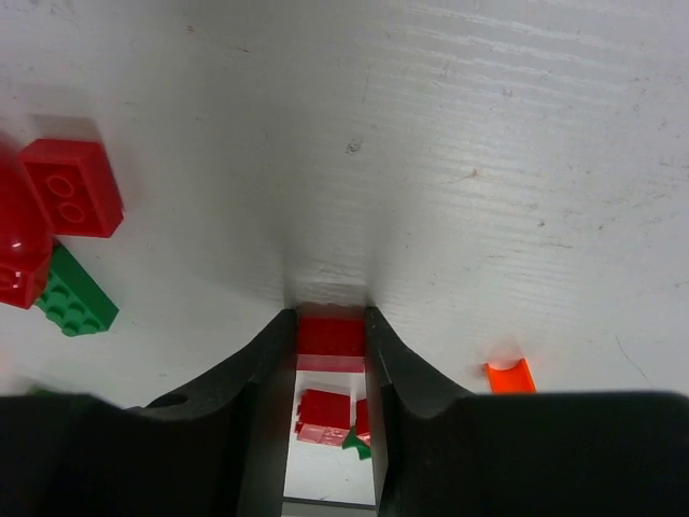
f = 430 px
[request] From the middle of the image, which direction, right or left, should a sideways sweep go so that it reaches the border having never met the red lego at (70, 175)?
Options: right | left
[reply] right
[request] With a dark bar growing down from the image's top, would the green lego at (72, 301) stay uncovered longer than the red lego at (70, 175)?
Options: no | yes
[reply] yes
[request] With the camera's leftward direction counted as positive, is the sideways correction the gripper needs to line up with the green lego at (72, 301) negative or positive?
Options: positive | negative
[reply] positive
